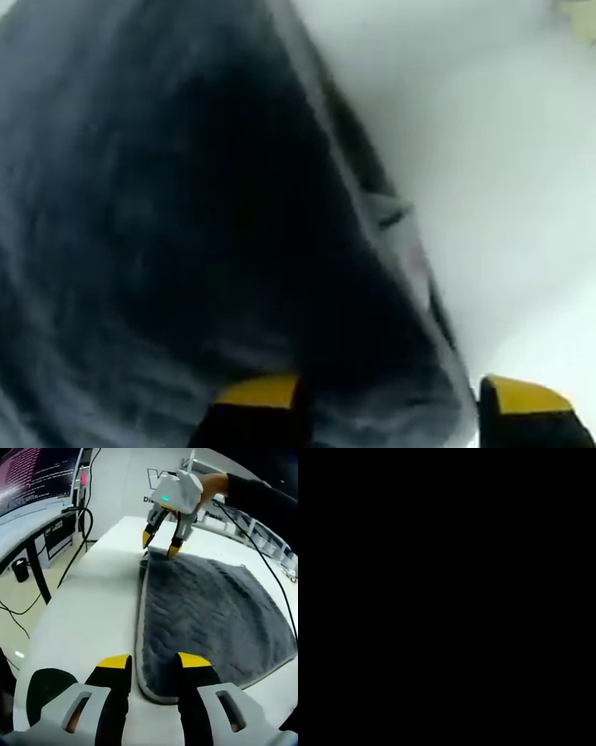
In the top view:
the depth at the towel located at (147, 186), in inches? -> Around 5.1 in.
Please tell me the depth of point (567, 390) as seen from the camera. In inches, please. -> Around 4.8 in.
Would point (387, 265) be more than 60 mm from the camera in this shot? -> Yes.
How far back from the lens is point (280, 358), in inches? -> Around 4.7 in.
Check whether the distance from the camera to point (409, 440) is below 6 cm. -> No.
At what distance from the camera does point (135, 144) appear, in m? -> Around 0.131 m.
